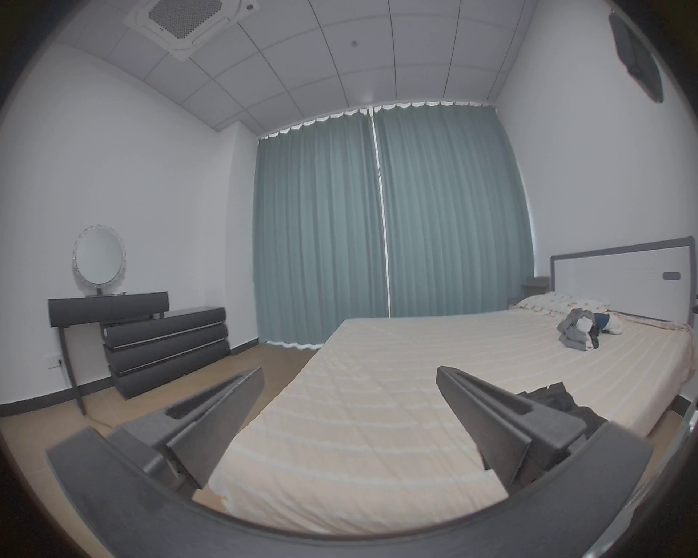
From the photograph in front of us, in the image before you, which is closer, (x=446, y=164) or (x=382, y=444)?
(x=382, y=444)

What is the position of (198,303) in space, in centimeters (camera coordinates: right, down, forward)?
(-172.2, 27.9, 181.3)

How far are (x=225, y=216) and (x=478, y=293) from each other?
2.815 meters

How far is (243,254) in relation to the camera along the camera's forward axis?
207.6 cm

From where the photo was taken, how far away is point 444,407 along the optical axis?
40.7 cm

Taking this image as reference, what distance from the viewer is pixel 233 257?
191.8 cm

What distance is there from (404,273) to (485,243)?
93.2cm

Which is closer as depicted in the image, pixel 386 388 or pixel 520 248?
pixel 386 388

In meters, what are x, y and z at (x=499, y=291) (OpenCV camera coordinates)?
(1.592, 0.133, 1.663)

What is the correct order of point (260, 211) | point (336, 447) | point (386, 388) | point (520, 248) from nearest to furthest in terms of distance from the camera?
point (336, 447), point (386, 388), point (520, 248), point (260, 211)

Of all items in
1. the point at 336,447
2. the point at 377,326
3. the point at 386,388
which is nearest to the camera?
the point at 336,447

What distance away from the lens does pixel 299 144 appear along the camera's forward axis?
2.089 m

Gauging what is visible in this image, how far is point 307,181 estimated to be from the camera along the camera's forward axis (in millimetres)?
2068

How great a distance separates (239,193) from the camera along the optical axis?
1981mm

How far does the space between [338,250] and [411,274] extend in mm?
797

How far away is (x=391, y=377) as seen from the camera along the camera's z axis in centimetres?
59.8

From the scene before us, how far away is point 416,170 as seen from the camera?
1798mm

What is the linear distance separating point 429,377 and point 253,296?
2.195 meters

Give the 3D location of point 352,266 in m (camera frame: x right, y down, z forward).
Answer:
(0.040, -0.130, 1.976)

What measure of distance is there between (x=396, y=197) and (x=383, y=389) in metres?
1.834

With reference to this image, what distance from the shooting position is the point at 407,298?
1.861m

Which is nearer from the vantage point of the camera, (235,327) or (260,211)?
(235,327)

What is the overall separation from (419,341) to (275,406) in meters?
0.769
